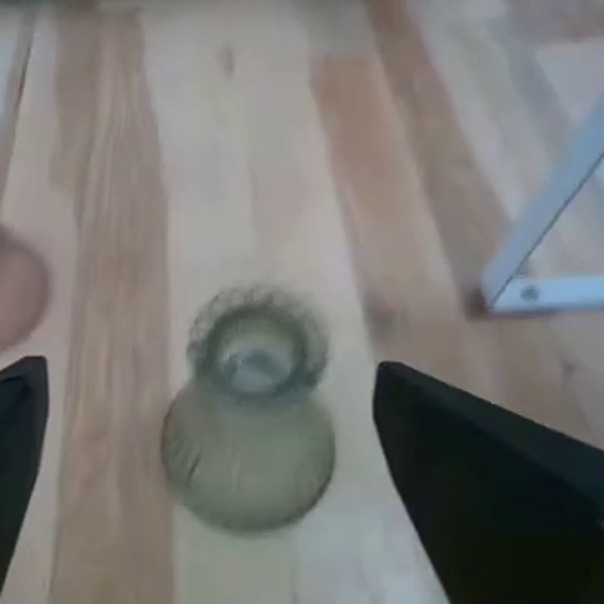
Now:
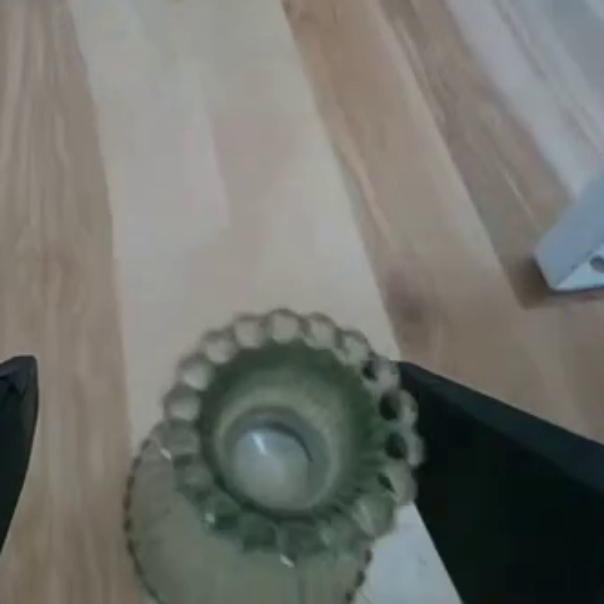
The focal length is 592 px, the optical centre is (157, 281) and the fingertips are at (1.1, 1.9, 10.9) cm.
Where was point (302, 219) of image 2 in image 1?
[309, 245]
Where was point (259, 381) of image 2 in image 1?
[243, 329]
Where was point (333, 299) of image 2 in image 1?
[325, 304]
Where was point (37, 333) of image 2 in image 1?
[109, 314]
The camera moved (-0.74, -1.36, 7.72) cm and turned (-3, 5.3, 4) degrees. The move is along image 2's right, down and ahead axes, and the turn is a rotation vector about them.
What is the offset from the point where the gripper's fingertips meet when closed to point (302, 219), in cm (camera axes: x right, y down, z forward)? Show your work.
In image 1: (309, 245)
Lens distortion: small
Without the rotation = (309, 245) rotated by (3, -5.3, -4) degrees = (249, 206)
Shift in x = 249 − 302 = -53 px
Pixels from centre = 249 − 157 = 92 px
Depth = (focal length × move right − pixels from centre × move ahead) ÷ shift = (592 × (-0.74) − 92 × 7.72) ÷ (-53) = (-438.08 − 710.24) ÷ (-53) = -1148.32 ÷ (-53) = 21.7 cm
Right of the camera = (x − centre x) × depth ÷ focal length = (302 − 157) × 21.7 ÷ 592 = 5.3 cm
Down from the camera = (y − centre y) × depth ÷ focal length = (219 − 281) × 21.7 ÷ 592 = -2.3 cm
Offset = (right, down, depth) − fingertips = (5.3, -2.3, 21.7) − (1.1, 1.9, 10.9) = (4.2, -4.2, 10.8) cm
Between the fingers? no
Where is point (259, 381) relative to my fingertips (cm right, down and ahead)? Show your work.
In image 1: (243, 329)
Lens distortion: small
Without the rotation = (243, 329) rotated by (3, -5.3, -4) degrees = (190, 293)
Shift in y = 293 − 381 = -88 px
Pixels from centre = 293 − 281 = 12 px
Depth = (focal length × move down − pixels from centre × move ahead) ÷ shift = (592 × (-1.36) − 12 × 7.72) ÷ (-88) = (-805.12 − 92.64) ÷ (-88) = -897.76 ÷ (-88) = 10.2 cm
Right of the camera = (x − centre x) × depth ÷ focal length = (259 − 157) × 10.2 ÷ 592 = 1.8 cm
Down from the camera = (y − centre y) × depth ÷ focal length = (381 − 281) × 10.2 ÷ 592 = 1.7 cm
Offset = (right, down, depth) − fingertips = (1.8, 1.7, 10.2) − (1.1, 1.9, 10.9) = (0.7, -0.2, -0.7) cm
Between the fingers? yes
